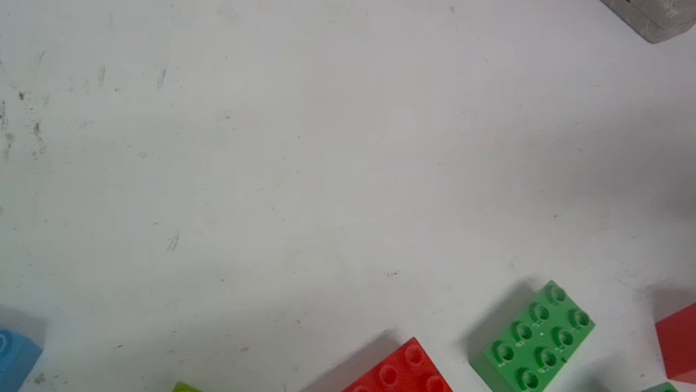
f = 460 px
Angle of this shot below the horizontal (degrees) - 55 deg
